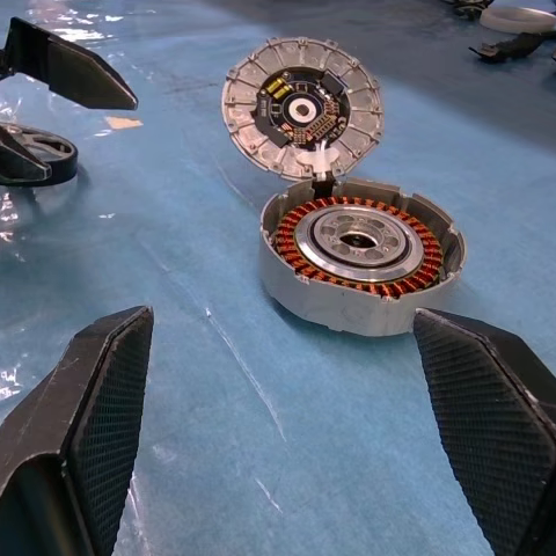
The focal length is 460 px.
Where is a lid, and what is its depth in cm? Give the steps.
Pixel: (301, 104)
Edge pixels: (222, 112), (381, 105)
Size in the image = √((381 − 222)² + (112 − 105)²) = 159 px
True size ≈ 8.7 cm
Distance from the camera = focal length × true size ÷ size in the image = 460 × 8.7 ÷ 159 = 25.2 cm
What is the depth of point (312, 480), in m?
0.154
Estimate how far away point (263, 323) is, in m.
0.206
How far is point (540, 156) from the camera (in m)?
0.350
